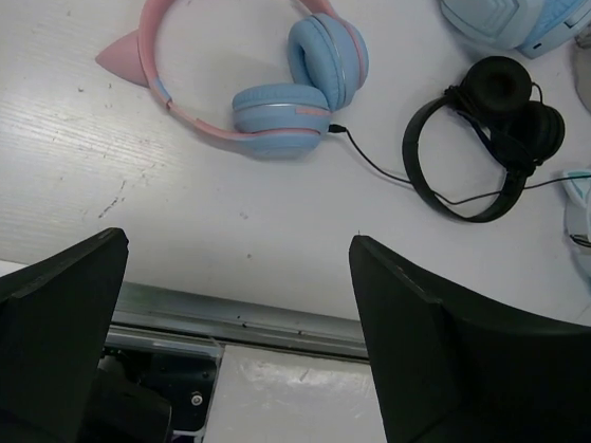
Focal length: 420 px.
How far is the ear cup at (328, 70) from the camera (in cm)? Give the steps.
True size ~ 8.3 cm
Opposite edges: (303, 20), (346, 105)
Size in the image = sqrt((346 - 303)**2 + (105 - 20)**2) = 95 px
Distance from the camera = focal length * true size / size in the image = 420 * 8.3 / 95 = 36.7 cm
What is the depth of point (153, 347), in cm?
38.5
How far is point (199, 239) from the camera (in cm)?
40.0
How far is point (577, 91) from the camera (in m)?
0.517
